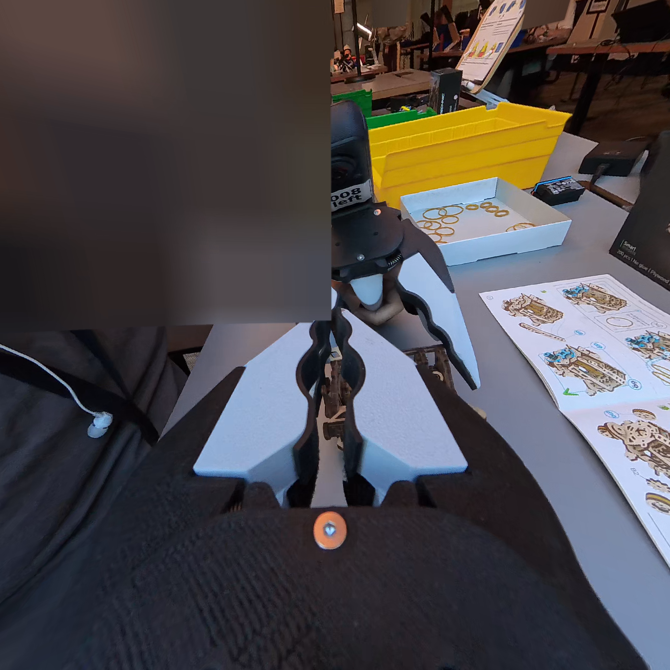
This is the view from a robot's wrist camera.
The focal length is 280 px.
- The surface at [16, 605] — depth (centimeters)? Just the number.
= 20.6
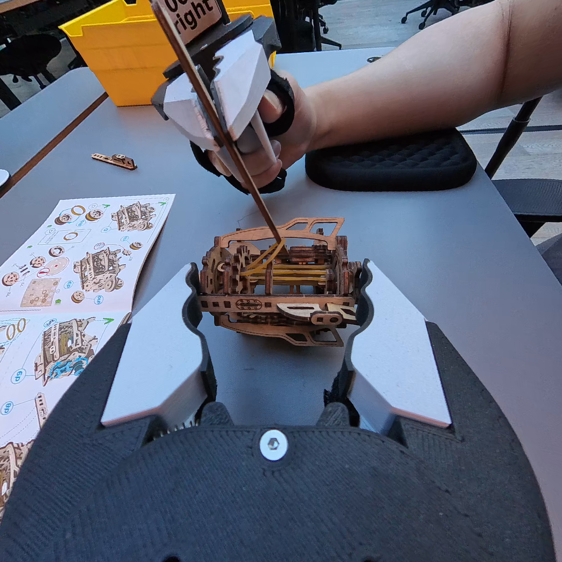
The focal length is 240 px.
- The surface at [108, 289] — depth (centimeters)? Just the number.
= 20.3
